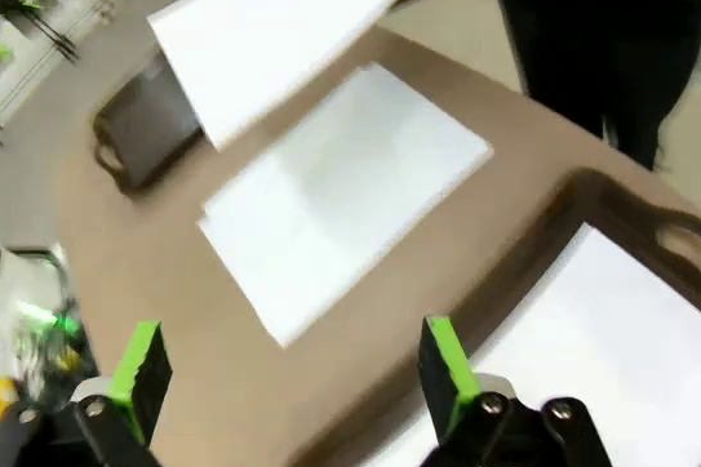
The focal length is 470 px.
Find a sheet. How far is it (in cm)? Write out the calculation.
Location: (327, 200)
Endpoints: (239, 283), (430, 104)
Size in the image = √((430 - 239)² + (283 - 104)²) = 262 px
Physical size ≈ 29.9 cm
Distance = focal length × physical size / size in the image = 470 × 29.9 / 262 = 53.6 cm
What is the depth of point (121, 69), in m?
3.084
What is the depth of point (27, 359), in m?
0.786
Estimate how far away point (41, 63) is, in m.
3.946
